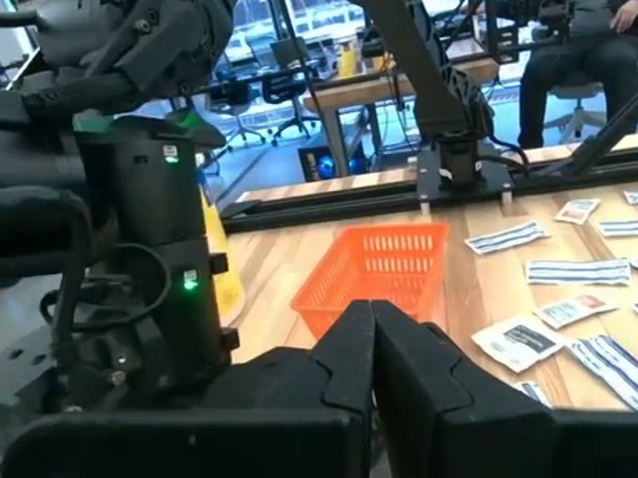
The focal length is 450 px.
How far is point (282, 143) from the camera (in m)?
4.283
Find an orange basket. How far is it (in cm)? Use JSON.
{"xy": [379, 263], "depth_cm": 49.4}
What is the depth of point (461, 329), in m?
0.394
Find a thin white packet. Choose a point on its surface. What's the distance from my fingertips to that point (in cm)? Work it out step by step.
Where the fingertips would meet: pixel (373, 323), depth ≈ 11.0 cm
Thin white packet: pixel (567, 311), depth ≈ 38.3 cm
Forward = object depth - fingertip depth = 38.3 - 11.0 = 27.3 cm
Right of the fingertips ≈ 19.3 cm
Down from the fingertips ≈ 3.8 cm
Straight-line distance = sqrt(forward^2 + right^2 + down^2) = sqrt(27.3^2 + 19.3^2 + 3.8^2) = 33.6 cm
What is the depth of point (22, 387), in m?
0.149
